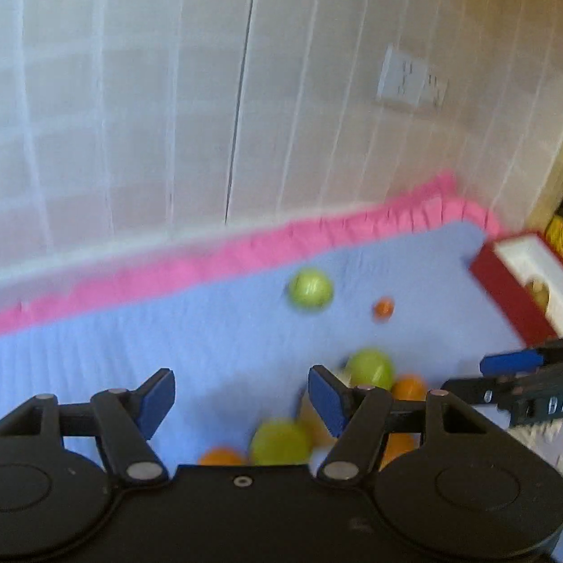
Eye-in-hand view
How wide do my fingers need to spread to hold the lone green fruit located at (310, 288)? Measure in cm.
Somewhere near 4.8 cm.

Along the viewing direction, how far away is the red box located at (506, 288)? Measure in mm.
Roughly 390 mm from the viewpoint.

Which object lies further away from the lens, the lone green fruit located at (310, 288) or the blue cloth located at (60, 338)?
The lone green fruit is farther.

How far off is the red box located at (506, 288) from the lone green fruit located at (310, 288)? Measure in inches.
Roughly 12.8 in in a straight line.

